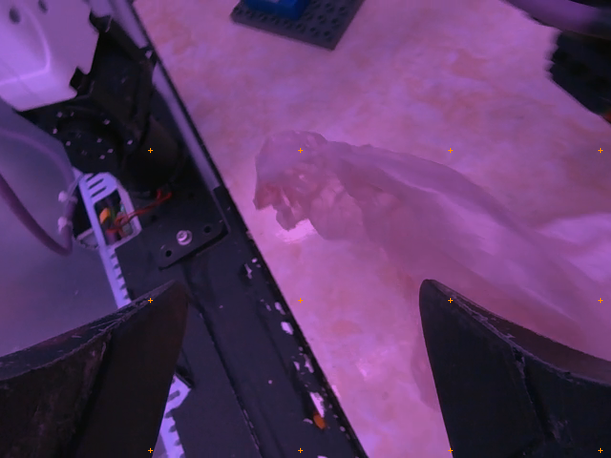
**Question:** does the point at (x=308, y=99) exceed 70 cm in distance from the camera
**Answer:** nope

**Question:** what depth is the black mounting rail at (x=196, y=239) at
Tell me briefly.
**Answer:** The black mounting rail at (x=196, y=239) sits about 36.2 cm away.

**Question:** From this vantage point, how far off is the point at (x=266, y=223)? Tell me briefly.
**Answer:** 36.0 cm from the camera.

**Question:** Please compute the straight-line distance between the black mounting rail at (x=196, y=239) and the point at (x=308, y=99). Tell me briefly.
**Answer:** About 16.9 cm, straight-line.

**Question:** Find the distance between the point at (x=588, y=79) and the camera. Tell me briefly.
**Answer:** Around 20.3 cm.

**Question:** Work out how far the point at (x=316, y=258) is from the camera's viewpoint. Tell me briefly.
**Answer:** Its depth is about 33.9 cm.

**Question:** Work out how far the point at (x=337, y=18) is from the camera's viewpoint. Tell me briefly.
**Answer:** Close to 40.9 cm.

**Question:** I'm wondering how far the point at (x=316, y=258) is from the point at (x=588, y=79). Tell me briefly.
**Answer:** Somewhere around 21.5 cm.

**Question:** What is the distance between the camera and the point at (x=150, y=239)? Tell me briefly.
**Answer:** Its depth is about 37.2 cm.

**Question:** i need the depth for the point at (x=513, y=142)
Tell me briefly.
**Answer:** 33.2 cm or so.

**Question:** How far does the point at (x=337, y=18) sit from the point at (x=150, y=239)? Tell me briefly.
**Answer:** About 28.0 cm apart.

